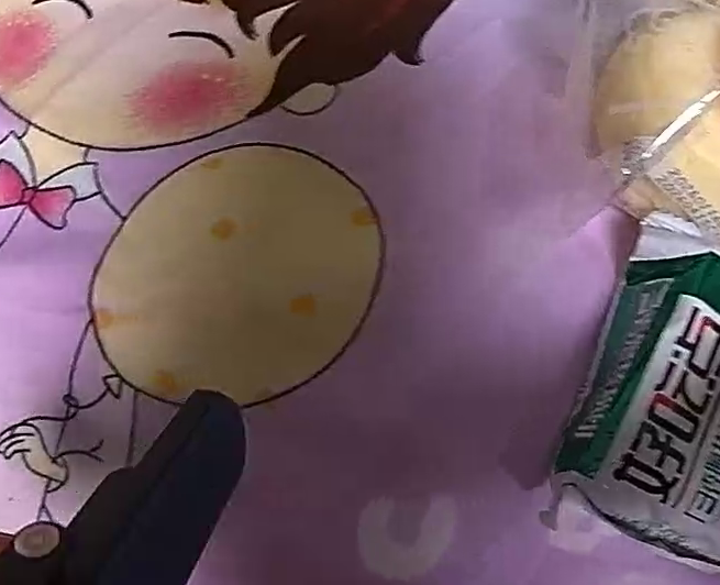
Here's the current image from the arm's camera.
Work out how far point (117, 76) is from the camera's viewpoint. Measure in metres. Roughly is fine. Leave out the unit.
0.16

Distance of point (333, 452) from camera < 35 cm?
yes

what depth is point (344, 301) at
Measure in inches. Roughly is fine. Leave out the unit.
6

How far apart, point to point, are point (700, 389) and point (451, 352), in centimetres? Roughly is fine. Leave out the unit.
6

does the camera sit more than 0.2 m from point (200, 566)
no

